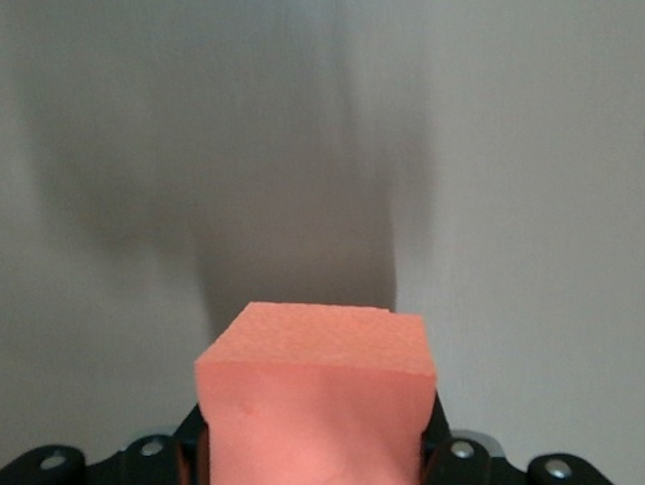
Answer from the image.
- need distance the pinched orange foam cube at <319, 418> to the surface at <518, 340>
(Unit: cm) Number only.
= 11.1
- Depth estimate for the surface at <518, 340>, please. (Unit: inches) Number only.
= 8.2
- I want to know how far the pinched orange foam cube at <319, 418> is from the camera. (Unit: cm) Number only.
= 13.4
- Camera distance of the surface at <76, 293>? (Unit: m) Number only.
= 0.200
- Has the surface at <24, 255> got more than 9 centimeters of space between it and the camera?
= Yes.
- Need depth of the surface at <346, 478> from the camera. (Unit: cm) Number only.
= 13.5
